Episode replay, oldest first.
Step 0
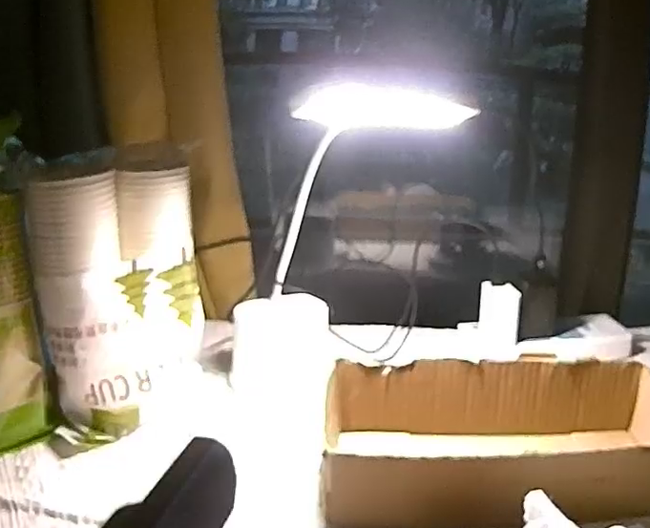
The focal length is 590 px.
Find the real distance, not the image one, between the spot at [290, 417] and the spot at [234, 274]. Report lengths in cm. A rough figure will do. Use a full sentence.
As the crow flies, the spot at [290, 417] to the spot at [234, 274] is 21 cm.
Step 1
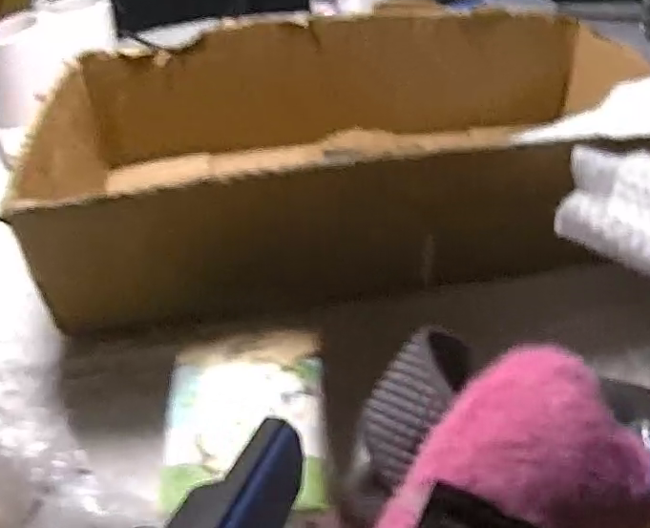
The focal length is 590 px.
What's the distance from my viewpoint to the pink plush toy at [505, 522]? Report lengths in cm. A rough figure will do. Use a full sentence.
The camera is separated from the pink plush toy at [505, 522] by 10 cm.
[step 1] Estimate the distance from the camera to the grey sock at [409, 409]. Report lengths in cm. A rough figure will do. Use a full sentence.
The grey sock at [409, 409] sits 15 cm from the camera.
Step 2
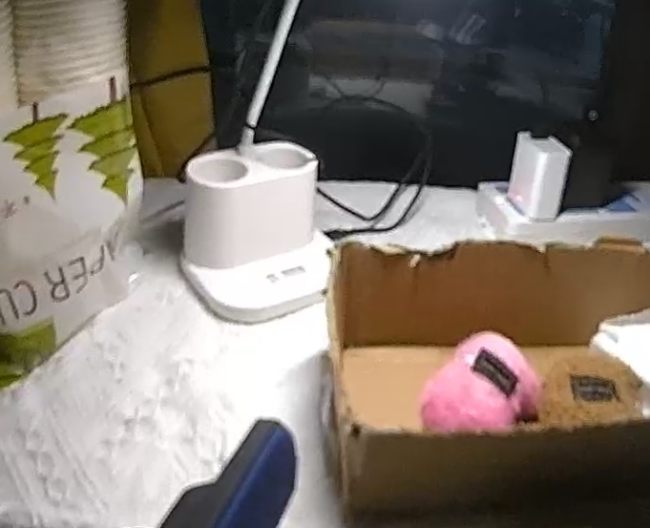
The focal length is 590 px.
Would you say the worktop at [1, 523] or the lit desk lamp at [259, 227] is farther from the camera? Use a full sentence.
Out of the worktop at [1, 523] and the lit desk lamp at [259, 227], the one further from the camera is the lit desk lamp.
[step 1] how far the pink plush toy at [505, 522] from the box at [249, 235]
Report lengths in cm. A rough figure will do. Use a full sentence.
distance from the pink plush toy at [505, 522] to the box at [249, 235] is roughly 12 cm
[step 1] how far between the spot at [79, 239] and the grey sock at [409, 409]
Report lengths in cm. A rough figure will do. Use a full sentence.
Going straight from the spot at [79, 239] to the grey sock at [409, 409] covers 11 cm.
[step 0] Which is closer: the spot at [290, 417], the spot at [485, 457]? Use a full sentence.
Looking at the spot at [290, 417] and the spot at [485, 457], the camera sits closer to the spot at [485, 457].
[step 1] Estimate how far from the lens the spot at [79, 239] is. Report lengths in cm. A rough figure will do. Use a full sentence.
Measured from the camera, the spot at [79, 239] is 18 cm away.
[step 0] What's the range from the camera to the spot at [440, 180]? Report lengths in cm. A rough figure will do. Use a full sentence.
The estimated depth of the spot at [440, 180] from the camera is 71 cm.
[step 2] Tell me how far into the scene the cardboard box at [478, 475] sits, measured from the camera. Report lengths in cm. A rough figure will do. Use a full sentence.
Measured from the camera, the cardboard box at [478, 475] is 21 cm away.
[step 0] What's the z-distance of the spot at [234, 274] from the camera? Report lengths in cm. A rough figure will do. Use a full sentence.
The spot at [234, 274] sits 65 cm from the camera.
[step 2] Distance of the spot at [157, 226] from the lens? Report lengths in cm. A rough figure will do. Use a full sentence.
The range from the camera to the spot at [157, 226] is 44 cm.
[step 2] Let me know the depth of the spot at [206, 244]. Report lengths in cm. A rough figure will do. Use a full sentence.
Relative to the camera, the spot at [206, 244] sits at a depth of 37 cm.
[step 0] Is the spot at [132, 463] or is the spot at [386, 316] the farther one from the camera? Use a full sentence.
Comparing the spot at [132, 463] with the spot at [386, 316], the object at greater depth is the spot at [386, 316].
